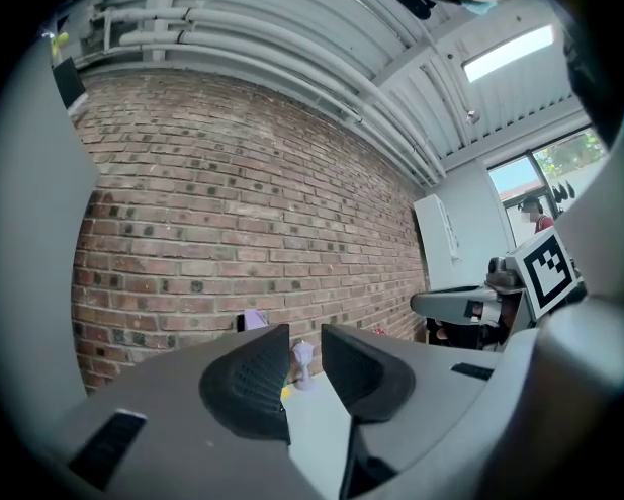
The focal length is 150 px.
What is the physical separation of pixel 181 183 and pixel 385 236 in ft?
4.11

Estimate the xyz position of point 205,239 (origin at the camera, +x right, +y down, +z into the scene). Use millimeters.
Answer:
(-368, -36, 465)

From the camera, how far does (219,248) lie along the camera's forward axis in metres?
0.49

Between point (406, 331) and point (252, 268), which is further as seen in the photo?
point (406, 331)

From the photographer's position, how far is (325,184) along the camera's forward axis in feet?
2.79

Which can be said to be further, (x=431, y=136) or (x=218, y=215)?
(x=431, y=136)

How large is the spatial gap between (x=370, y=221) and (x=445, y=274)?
1.00 metres

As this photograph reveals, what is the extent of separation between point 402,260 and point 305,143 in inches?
45.50

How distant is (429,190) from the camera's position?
231.6 centimetres

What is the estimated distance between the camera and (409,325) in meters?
1.06

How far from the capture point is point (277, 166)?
69.4 cm

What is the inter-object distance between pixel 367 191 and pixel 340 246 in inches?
23.64

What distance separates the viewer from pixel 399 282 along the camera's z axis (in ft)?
3.57

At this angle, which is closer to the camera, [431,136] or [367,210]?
[367,210]

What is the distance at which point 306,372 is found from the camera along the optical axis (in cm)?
48.7

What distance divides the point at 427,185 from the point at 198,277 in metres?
3.42

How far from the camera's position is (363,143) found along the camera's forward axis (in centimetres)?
135.7

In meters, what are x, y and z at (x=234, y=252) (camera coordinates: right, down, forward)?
(-0.279, 0.009, 0.510)

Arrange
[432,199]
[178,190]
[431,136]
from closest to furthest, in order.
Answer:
[178,190], [432,199], [431,136]

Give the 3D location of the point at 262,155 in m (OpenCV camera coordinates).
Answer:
(-0.244, -0.468, 0.661)

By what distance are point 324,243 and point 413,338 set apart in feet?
3.90

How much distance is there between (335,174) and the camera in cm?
92.9

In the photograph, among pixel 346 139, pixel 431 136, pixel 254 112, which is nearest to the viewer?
pixel 254 112
